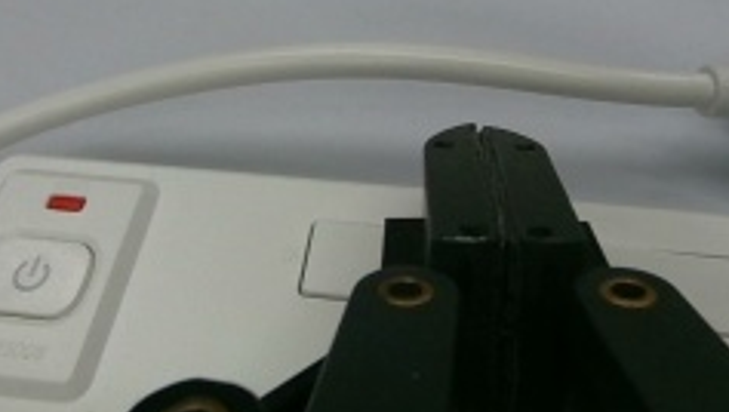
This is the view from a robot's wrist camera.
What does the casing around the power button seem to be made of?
Plastic, it seems.
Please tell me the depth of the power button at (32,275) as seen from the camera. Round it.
12 cm
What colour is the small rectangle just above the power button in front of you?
The small rectangle is red.
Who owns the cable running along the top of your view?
Can't tell from the photo.
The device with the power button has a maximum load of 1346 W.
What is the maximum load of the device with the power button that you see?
Its maximum load is 1346 W.
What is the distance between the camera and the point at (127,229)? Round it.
12 cm
